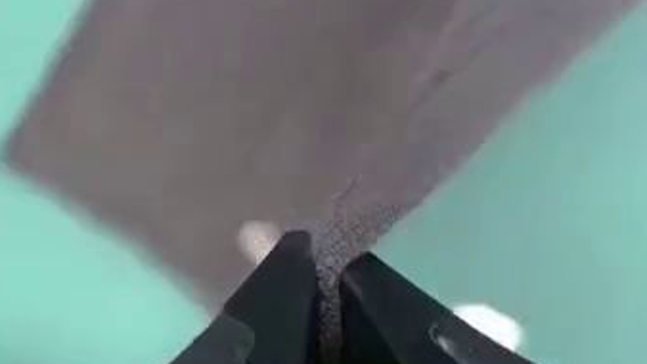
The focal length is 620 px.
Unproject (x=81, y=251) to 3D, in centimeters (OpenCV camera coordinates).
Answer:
(-13.0, 3.8, 32.3)

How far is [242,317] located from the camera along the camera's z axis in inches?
2.91

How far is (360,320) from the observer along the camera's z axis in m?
0.08

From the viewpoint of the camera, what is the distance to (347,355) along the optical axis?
87mm

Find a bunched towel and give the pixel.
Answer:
(332, 18)

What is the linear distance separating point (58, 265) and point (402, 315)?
29.3 cm

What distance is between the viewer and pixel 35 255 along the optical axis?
1.063 feet

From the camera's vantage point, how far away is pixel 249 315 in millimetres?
74

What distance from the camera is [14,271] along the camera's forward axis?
12.77 inches

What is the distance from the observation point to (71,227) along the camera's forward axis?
32.2cm

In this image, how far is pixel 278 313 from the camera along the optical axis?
0.07 m

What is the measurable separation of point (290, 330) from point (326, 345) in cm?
2.4

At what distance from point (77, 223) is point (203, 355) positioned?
11.16 inches

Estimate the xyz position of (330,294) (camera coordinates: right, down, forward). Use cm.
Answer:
(0.1, 1.6, 9.1)
